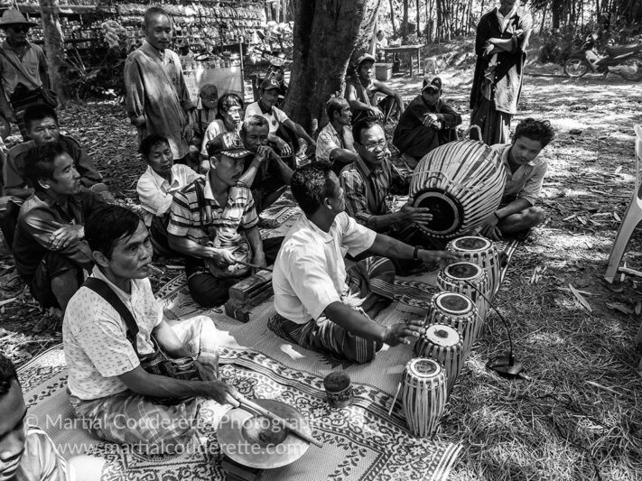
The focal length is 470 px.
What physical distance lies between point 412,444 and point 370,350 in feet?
2.13

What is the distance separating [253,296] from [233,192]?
877 mm

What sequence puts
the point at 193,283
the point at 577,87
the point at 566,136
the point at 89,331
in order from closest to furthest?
the point at 89,331 → the point at 193,283 → the point at 566,136 → the point at 577,87

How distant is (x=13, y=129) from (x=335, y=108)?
769 cm

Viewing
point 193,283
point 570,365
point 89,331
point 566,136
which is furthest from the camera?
point 566,136

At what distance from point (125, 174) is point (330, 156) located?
12.3 ft

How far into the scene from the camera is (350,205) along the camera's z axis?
4115 mm

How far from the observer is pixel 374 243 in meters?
3.54

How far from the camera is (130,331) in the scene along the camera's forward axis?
240 centimetres

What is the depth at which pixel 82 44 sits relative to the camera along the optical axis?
483 inches

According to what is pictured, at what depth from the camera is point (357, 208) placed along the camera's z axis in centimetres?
414

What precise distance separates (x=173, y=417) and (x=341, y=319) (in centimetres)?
101

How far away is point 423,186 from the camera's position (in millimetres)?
3813

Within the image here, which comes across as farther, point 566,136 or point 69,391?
point 566,136

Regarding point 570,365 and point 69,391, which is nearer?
point 69,391

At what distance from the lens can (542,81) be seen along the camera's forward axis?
43.3 feet

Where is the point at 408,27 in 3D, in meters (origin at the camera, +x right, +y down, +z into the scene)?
(3.97, -9.64, 21.42)

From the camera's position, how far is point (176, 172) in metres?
4.50

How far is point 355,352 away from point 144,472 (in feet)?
4.43

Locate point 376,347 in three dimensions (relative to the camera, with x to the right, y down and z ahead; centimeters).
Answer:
(36, 69, 305)

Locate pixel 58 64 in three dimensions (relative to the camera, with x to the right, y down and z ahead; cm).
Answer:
(-597, -400, 1083)

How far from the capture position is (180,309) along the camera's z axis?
12.7 ft

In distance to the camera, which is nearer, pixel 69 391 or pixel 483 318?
pixel 69 391
